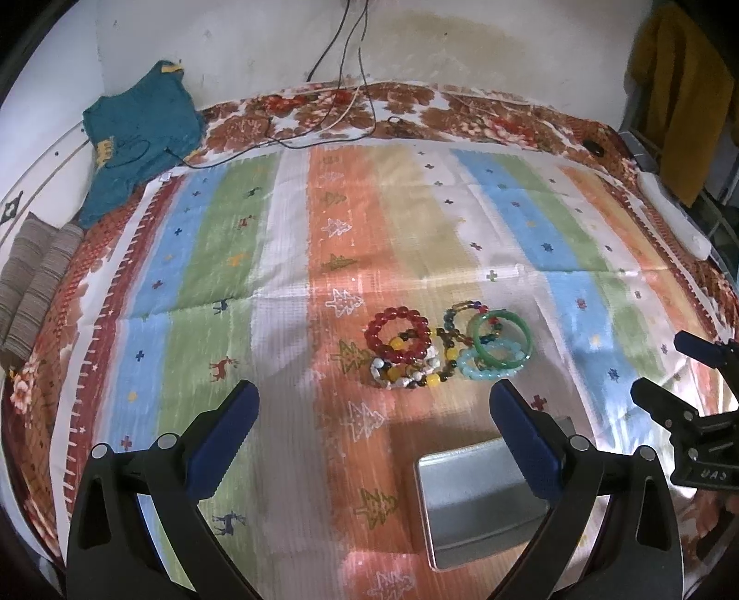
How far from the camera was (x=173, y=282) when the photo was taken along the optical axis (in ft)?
1.069

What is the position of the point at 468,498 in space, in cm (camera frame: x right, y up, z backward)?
(8.4, -17.4, -20.1)

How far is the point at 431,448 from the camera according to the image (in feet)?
0.772

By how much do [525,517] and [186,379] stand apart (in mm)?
375

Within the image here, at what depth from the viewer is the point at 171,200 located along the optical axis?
0.438m

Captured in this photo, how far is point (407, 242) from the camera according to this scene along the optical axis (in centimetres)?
38.3

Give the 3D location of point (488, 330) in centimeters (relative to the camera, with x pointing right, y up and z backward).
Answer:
(13.2, -3.0, -31.1)

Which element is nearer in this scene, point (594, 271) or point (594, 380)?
point (594, 380)

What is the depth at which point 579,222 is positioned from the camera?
1.500 ft

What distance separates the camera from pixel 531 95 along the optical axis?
724 mm

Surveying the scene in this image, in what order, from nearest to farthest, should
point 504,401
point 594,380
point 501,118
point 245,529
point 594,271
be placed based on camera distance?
point 504,401 < point 245,529 < point 594,380 < point 594,271 < point 501,118

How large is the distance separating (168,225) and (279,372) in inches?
14.45

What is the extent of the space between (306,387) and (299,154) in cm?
47.6

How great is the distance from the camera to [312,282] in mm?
333

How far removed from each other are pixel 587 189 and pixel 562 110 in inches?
21.25

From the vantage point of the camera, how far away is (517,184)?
50.9 centimetres

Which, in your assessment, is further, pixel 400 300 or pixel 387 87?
pixel 387 87

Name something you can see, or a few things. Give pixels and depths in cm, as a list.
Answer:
- brown floral blanket (416, 106): 67.3 cm
